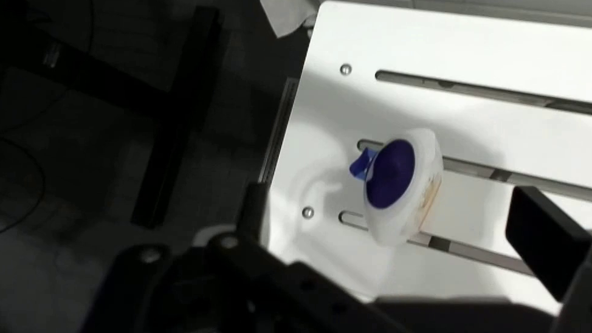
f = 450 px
**Question:** Kindly provide the distance between the surface at (239, 140) and the surface at (510, 263). I need it in m. Round it.
**Answer:** ~0.78 m

**Question:** Judging by depth only, is the surface at (430, 251) nearer to the viewer than the surface at (126, 132)? Answer yes or no.
**Answer:** Yes.

**Question:** Report the point-to-point distance between the surface at (589, 258) and the surface at (126, 132). I need it in m. Round it.
**Answer:** approx 1.25 m

**Question:** If you measured from the camera, would the surface at (591, 118) or the surface at (589, 258) be closer?
**Answer:** The closer one is the surface at (589, 258).

